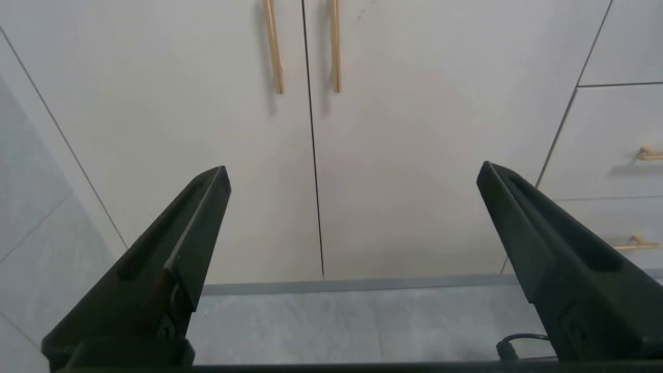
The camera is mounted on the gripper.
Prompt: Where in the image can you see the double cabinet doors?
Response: 310,123

